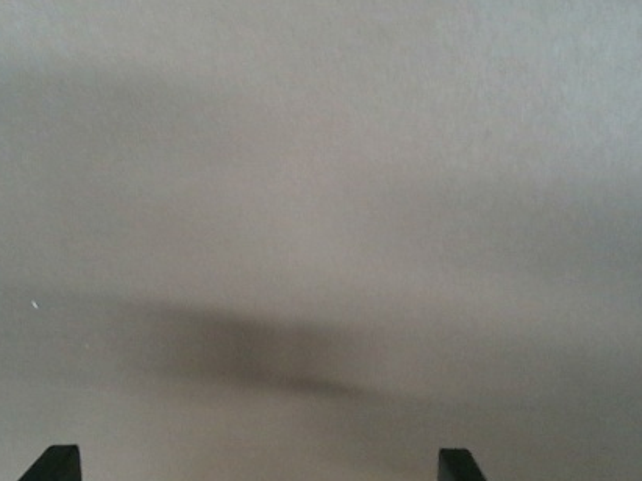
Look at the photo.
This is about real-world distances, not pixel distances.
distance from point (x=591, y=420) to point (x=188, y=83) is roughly 19.4 centimetres
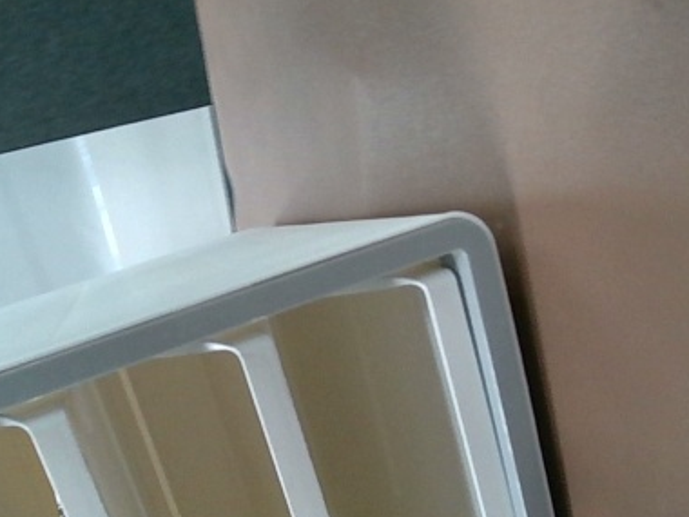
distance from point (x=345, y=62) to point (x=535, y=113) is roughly 14.6 centimetres
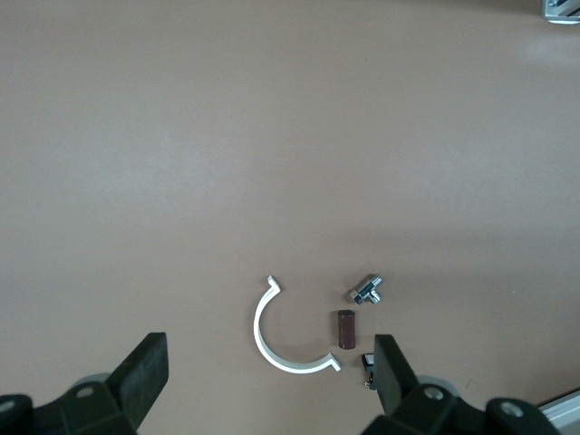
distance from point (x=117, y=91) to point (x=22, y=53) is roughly 16.1 centimetres
